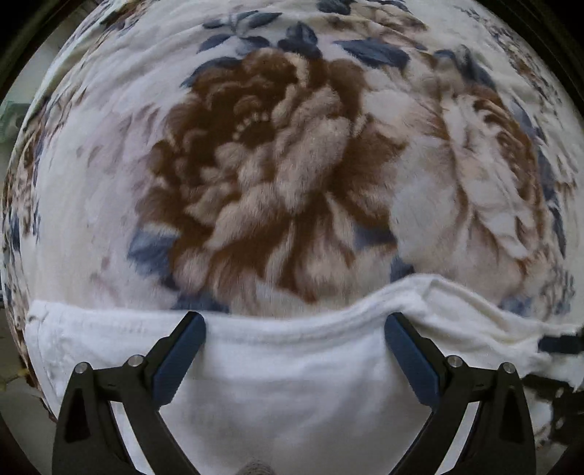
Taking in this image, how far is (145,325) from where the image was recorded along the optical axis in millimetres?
104

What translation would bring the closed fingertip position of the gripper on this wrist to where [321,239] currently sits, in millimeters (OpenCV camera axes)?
(14, -39, -19)

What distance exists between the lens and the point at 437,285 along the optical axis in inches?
3.86

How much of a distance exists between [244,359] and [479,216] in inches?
6.13

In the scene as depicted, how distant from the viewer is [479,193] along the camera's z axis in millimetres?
98

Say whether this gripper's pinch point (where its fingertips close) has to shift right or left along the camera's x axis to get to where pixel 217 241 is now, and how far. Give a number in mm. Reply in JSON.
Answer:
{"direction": "left", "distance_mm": 41}

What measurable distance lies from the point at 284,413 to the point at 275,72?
20.0 cm

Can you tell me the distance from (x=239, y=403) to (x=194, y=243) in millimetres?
92

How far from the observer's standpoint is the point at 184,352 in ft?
0.262

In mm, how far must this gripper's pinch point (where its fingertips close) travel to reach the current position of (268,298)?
24

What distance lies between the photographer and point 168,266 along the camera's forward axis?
0.119 m

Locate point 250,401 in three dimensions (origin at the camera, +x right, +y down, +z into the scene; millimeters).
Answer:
(-23, 81, 96)

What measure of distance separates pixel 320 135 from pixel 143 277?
0.451ft

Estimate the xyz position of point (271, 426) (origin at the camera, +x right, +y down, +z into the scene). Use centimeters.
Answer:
(-1.2, 9.6, 9.2)

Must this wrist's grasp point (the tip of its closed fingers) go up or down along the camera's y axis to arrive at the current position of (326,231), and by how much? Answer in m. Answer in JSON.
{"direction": "up", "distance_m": 0.042}

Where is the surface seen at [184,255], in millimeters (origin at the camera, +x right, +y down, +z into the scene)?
(-63, 5, 118)

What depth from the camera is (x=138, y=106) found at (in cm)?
12.1

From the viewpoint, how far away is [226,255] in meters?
0.115

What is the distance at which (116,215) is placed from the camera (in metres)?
0.122

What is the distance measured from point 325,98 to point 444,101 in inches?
3.22

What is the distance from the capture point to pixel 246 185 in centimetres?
11.3

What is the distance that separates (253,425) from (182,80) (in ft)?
0.753
